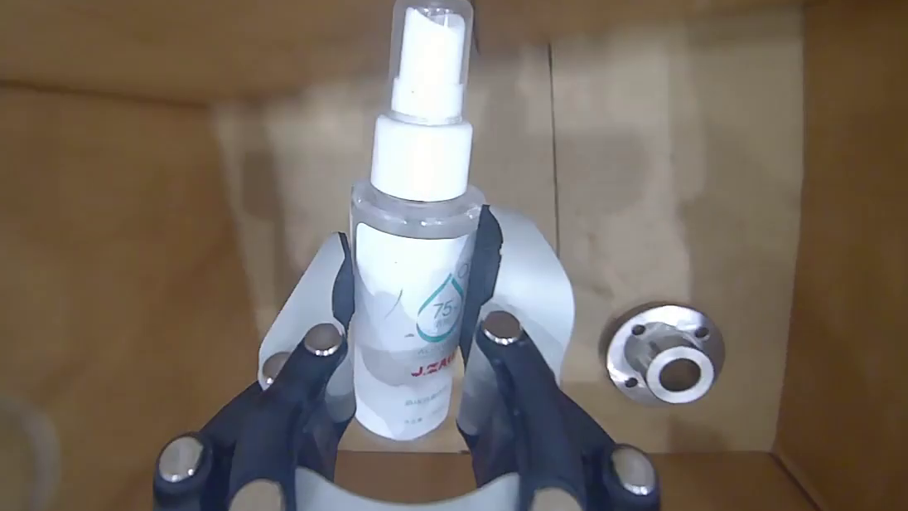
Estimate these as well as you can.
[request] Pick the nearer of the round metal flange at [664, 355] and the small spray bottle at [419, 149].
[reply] small spray bottle
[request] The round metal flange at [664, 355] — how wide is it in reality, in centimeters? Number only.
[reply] 6
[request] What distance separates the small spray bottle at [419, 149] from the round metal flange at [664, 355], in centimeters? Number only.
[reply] 16
